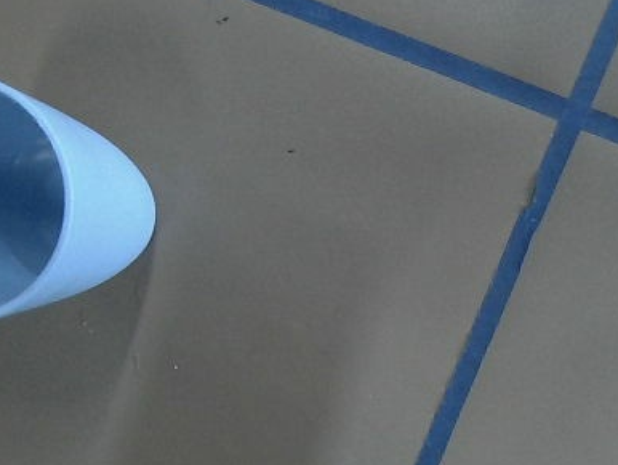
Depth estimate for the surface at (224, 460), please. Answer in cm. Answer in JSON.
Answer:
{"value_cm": 33.5}
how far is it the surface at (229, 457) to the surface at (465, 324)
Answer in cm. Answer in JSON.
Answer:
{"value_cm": 12.3}
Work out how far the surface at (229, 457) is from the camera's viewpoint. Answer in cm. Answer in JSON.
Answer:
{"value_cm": 33.5}
